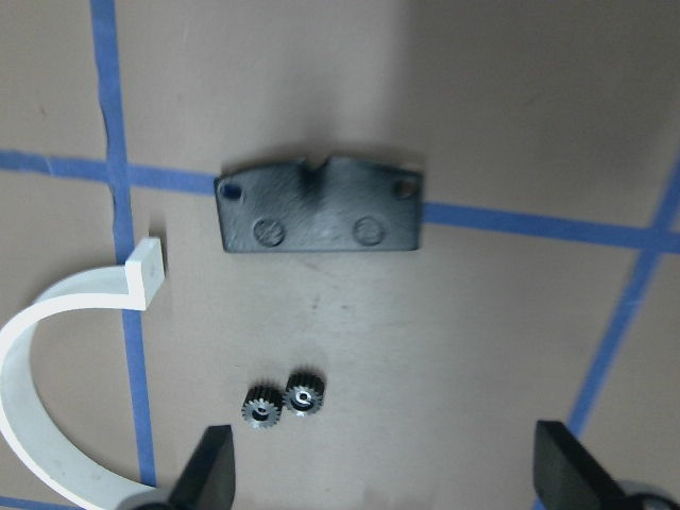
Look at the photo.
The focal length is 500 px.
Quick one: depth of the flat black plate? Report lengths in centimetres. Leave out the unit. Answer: 19.3
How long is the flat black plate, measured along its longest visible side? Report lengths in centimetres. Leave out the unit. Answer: 8.0
